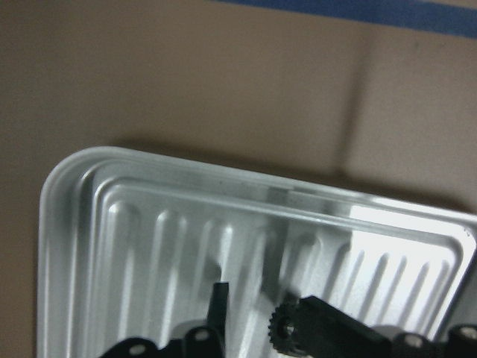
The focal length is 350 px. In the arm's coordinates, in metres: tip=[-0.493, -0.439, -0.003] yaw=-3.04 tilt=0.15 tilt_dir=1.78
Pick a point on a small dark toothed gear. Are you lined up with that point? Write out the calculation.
Small dark toothed gear: pixel (280, 328)
Going straight down, the gripper lands at: (265, 303)
Error right in the image ≈ 0.007 m
Error up in the image ≈ -0.009 m
Image right, in the arm's axes = (cos(yaw), sin(yaw)) = (cos(-3.04), sin(-3.04)) = (-0.995, -0.101)
Image up, in the arm's axes = (-sin(yaw), cos(yaw)) = (0.101, -0.995)
Move = error right · image right + error up · image up = 0.007 · (-0.995, -0.101) + (-0.009) · (0.101, -0.995) = (-0.008, 0.008) m
Target = tip + move = (-0.493, -0.439) + (-0.008, 0.008) = (-0.501, -0.431) m
Distance to move = √((-0.008)² + 0.008²) = 0.011 m
Lined up (within 0.02 m)? 0.011 < 0.02, so yes
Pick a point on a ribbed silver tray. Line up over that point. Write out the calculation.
Ribbed silver tray: pixel (141, 229)
Going straight down, the gripper lands at: (265, 303)
Error right in the image ≈ -0.052 m
Error up in the image ≈ 0.040 m
Image right, in the arm's axes = (cos(yaw), sin(yaw)) = (cos(-3.04), sin(-3.04)) = (-0.995, -0.101)
Image up, in the arm's axes = (-sin(yaw), cos(yaw)) = (0.101, -0.995)
Move = error right · image right + error up · image up = -0.052 · (-0.995, -0.101) + 0.040 · (0.101, -0.995) = (0.056, -0.035) m
Target = tip + move = (-0.493, -0.439) + (0.056, -0.035) = (-0.437, -0.474) m
Distance to move = √(0.056² + (-0.035)²) = 0.066 m
Lined up already (within 0.02 m)? 0.066 ≥ 0.02, so no
